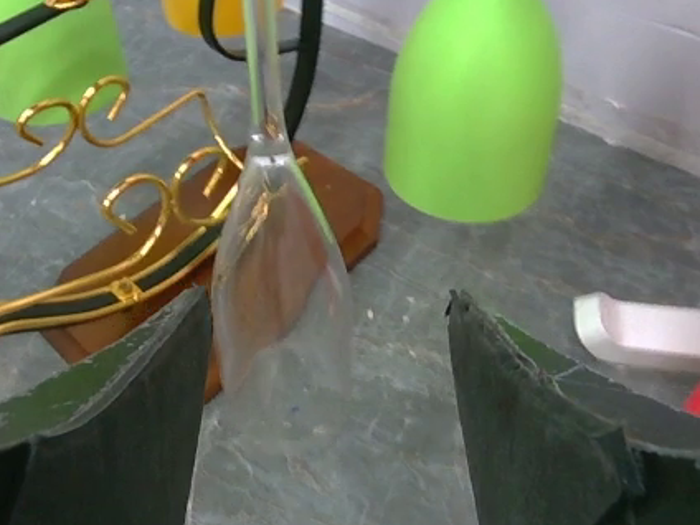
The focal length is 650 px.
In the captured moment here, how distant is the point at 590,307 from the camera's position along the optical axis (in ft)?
1.150

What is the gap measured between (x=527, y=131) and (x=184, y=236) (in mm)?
223

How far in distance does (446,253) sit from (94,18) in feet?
0.801

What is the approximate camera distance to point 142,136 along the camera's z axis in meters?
0.498

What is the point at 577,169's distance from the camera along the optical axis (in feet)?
1.486

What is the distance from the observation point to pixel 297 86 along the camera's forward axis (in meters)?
0.367

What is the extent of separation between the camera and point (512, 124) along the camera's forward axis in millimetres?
282

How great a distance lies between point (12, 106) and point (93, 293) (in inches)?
4.20

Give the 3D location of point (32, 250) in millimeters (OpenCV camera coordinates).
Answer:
(-216, -8, 431)

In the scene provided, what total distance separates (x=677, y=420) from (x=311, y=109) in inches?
17.99

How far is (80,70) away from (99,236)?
14.3cm

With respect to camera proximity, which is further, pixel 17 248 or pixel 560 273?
pixel 17 248

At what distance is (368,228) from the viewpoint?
0.417 metres

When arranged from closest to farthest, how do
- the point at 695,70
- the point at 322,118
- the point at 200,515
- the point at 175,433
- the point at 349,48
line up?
the point at 175,433, the point at 200,515, the point at 695,70, the point at 322,118, the point at 349,48

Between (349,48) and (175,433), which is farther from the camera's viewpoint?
(349,48)

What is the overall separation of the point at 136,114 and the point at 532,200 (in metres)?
0.342

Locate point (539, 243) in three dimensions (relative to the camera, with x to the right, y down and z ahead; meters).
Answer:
(0.121, -0.012, 0.414)

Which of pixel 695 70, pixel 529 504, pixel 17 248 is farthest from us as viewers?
pixel 17 248

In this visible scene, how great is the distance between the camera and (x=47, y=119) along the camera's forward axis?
0.306m

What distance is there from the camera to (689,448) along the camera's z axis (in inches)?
2.43

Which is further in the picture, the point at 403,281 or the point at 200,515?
the point at 403,281

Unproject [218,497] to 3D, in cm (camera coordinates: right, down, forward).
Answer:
(-6.6, 11.8, 32.5)

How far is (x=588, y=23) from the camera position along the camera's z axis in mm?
425
